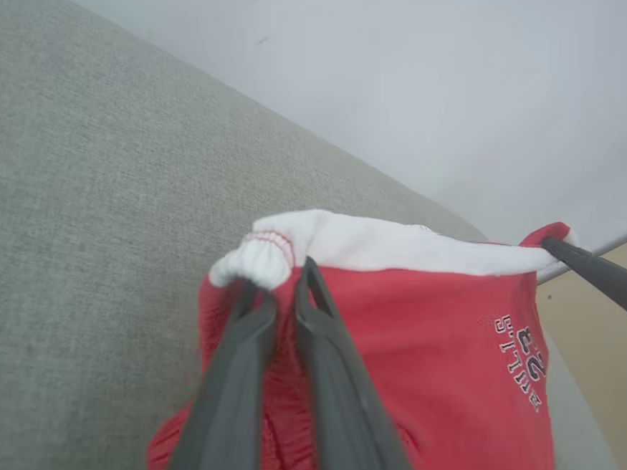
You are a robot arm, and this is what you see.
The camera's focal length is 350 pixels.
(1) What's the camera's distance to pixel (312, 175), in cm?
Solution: 30.8 centimetres
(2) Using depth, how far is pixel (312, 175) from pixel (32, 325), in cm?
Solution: 24.1 centimetres
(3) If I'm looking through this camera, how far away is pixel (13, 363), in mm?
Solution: 89 millimetres
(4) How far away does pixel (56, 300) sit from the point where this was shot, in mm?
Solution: 107 millimetres
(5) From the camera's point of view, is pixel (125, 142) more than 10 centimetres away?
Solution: yes
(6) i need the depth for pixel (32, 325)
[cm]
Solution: 9.8 centimetres
